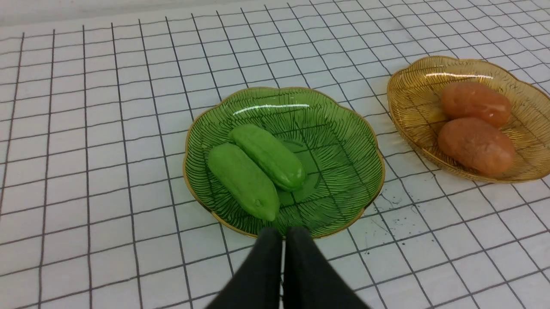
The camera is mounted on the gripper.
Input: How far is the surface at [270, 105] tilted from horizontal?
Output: approximately 48°
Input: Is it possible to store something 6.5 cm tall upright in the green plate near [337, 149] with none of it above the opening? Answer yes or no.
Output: no
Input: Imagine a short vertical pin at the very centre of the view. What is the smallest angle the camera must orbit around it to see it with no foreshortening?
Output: approximately 50°
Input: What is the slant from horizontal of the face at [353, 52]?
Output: approximately 0°
